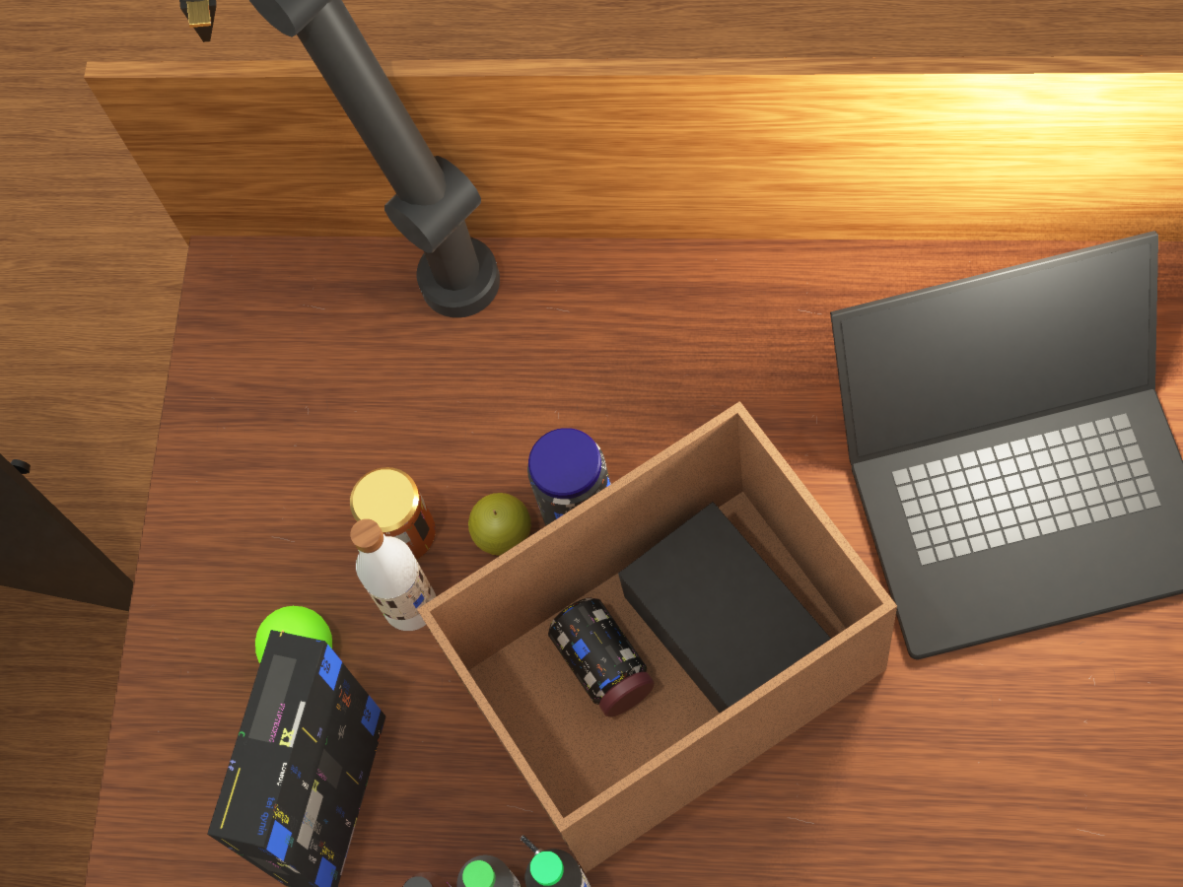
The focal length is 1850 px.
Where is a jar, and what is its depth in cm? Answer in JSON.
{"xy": [600, 656], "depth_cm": 191.8}
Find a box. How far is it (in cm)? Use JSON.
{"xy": [720, 608], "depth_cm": 190.8}
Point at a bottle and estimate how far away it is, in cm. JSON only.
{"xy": [554, 870], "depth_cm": 173.9}
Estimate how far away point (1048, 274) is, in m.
1.904
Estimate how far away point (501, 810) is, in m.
1.937
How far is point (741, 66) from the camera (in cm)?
186.1
